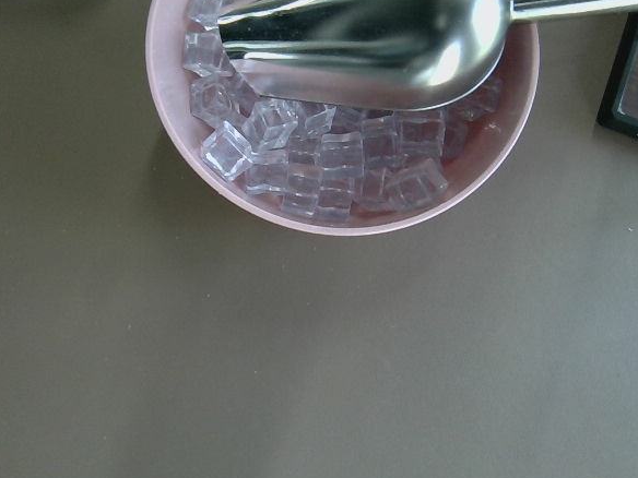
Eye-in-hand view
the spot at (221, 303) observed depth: 336 mm
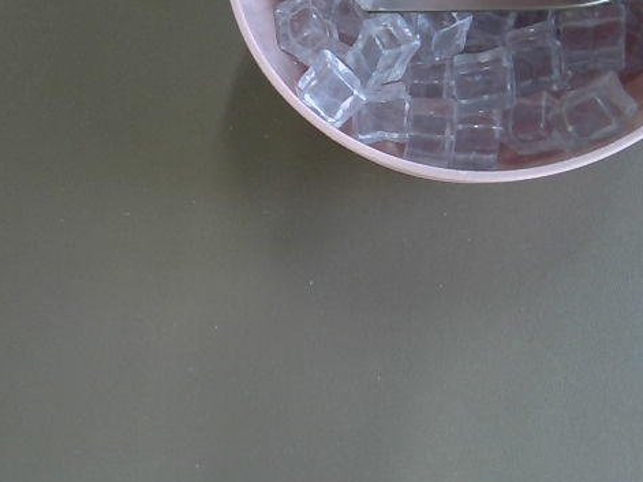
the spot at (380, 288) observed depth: 325 mm
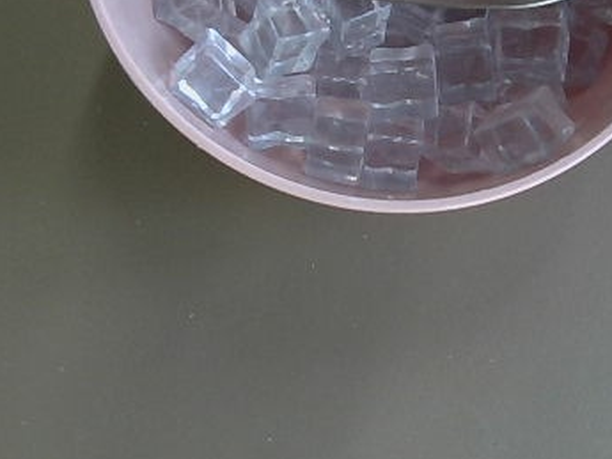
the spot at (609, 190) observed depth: 336 mm
